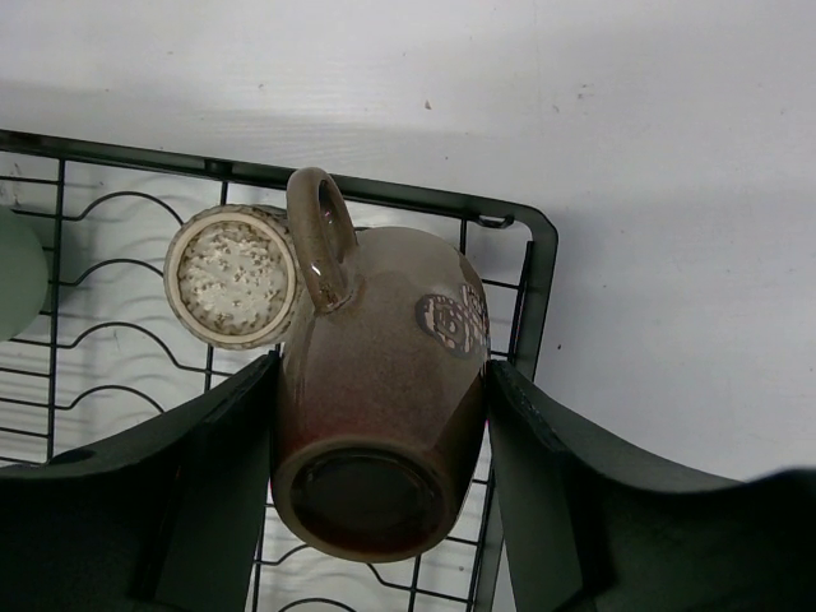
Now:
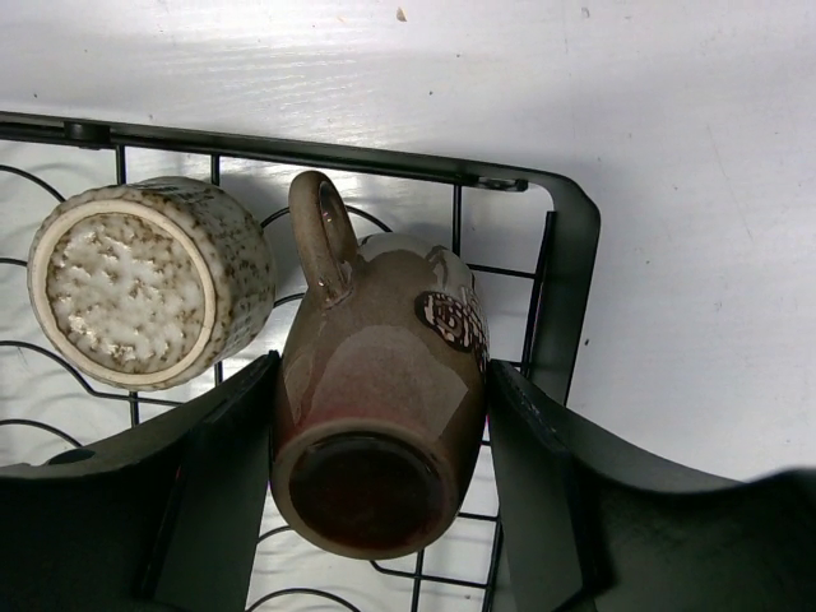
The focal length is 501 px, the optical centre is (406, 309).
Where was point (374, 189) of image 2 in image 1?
[402, 222]
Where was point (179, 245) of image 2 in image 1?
[274, 244]
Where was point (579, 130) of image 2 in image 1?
[552, 188]
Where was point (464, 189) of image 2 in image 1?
[468, 223]
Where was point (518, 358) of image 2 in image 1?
[506, 358]
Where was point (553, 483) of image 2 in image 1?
on the gripper
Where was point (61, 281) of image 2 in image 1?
[188, 266]
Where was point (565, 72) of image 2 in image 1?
[542, 147]
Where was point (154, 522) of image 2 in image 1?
on the gripper
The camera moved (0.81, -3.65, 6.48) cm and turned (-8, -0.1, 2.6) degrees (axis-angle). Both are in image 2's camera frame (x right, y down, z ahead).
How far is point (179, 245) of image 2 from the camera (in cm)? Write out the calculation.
Same point in image 1: (274, 244)
Lens distortion: small
With the camera's turn undone = (274, 244) rotated by (8, 0.1, -2.6) degrees = (267, 177)
Disparity in x = 267 - 179 = 88 px
Pixels from centre = 267 - 406 = -139 px
Depth = (focal length * move right - pixels from centre * move ahead) / disparity = (501 * 0.81 - (-139) * 6.48) / 88 = (405.81 - (-900.72)) / 88 = 1306.53 / 88 = 14.8 cm
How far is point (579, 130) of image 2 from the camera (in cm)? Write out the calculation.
Same point in image 1: (552, 188)
Lens distortion: small
With the camera's turn undone = (552, 188) rotated by (8, 0.1, -2.6) degrees = (552, 104)
Disparity in x = 552 - 579 = -27 px
Pixels from centre = 552 - 406 = 146 px
Depth = (focal length * move right - pixels from centre * move ahead) / disparity = (501 * 0.81 - 146 * 6.48) / (-27) = (405.81 - 946.08) / (-27) = -540.27 / (-27) = 20.0 cm
